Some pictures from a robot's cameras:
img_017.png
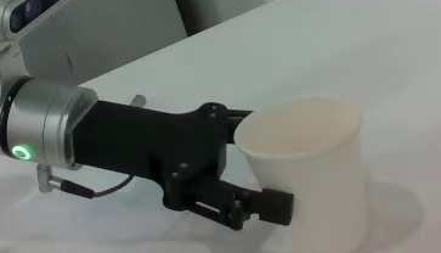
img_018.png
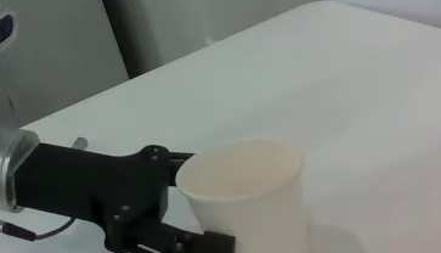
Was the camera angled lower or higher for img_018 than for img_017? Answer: higher
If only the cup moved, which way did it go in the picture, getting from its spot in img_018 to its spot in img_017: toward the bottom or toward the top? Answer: toward the top
